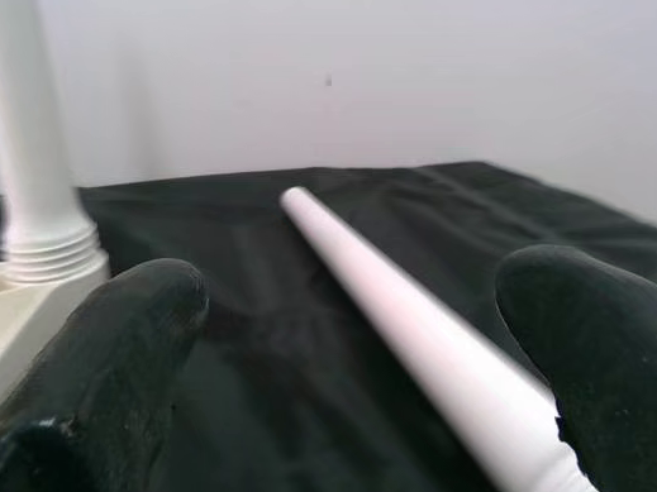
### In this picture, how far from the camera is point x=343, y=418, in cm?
22.9 centimetres

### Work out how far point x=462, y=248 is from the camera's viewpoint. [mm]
406 millimetres

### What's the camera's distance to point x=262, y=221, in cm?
48.5 centimetres

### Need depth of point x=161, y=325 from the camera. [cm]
7.9 centimetres

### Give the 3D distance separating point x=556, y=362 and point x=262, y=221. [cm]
41.3 centimetres

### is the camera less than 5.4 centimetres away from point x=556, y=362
no

